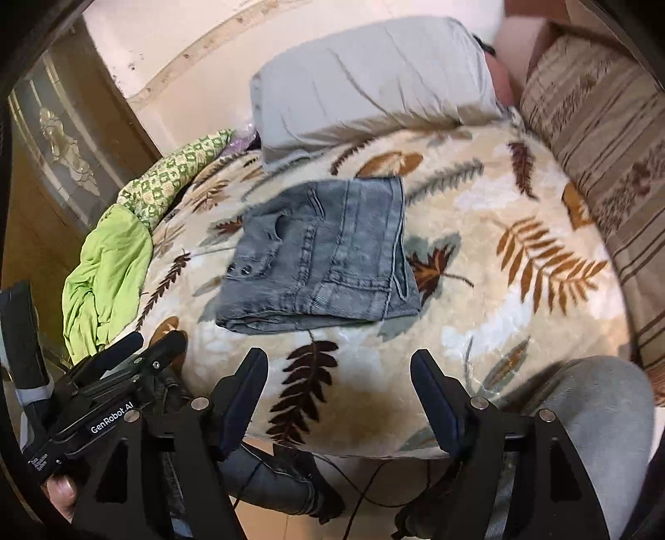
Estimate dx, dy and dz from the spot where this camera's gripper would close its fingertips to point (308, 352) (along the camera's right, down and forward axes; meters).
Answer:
(-0.034, 0.036, 0.148)

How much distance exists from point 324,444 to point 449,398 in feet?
0.688

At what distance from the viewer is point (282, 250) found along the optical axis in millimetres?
295

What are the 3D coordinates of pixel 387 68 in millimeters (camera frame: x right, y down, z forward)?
(120, -524, 445)

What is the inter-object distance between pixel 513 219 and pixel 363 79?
0.481m

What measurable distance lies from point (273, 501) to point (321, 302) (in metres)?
0.384

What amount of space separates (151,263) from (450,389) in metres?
0.728

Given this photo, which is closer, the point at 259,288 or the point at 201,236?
the point at 259,288

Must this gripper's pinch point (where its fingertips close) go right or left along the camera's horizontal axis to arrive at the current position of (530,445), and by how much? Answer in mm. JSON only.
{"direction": "right", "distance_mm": 59}

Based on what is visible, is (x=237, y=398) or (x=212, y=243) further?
(x=212, y=243)

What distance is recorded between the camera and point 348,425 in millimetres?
229

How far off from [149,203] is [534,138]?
1.089m

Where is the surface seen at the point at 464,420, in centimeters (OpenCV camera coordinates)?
(4.0, 4.2, 6.6)

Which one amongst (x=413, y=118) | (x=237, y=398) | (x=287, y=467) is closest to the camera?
(x=237, y=398)

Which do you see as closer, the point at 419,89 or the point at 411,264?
the point at 411,264

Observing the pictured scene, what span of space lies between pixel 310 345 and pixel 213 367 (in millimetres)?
147

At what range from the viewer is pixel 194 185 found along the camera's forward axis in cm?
74.1

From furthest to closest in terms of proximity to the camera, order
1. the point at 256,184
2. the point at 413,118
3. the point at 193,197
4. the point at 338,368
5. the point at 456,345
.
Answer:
the point at 193,197
the point at 256,184
the point at 413,118
the point at 338,368
the point at 456,345

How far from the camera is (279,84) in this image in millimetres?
538

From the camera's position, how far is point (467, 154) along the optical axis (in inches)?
16.38

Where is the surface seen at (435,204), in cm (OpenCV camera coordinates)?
(15.1, -12.6, 36.1)

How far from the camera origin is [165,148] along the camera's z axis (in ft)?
3.225

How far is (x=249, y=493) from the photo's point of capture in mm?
299

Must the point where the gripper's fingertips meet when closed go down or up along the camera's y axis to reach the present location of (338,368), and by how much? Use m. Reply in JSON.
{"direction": "down", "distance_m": 0.048}

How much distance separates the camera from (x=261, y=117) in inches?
22.86

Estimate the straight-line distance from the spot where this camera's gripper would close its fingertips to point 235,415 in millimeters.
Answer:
65

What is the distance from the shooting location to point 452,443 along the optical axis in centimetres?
6.3
